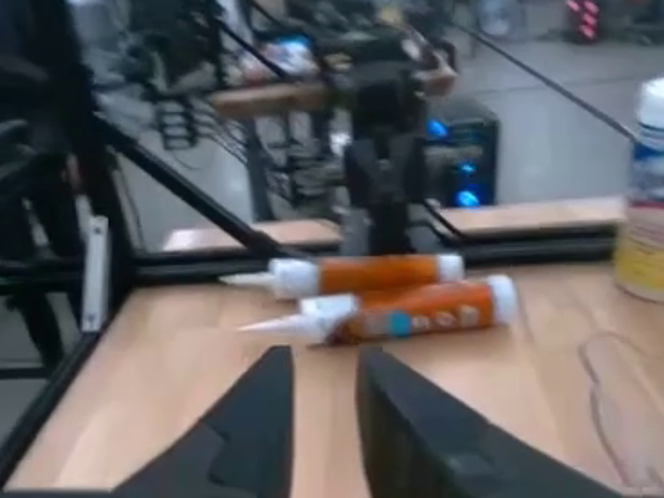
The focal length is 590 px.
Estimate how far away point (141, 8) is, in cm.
242.9
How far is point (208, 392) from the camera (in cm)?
58.6
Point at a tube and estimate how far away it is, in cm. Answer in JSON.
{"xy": [296, 280], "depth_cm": 69.2}
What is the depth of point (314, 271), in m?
0.687
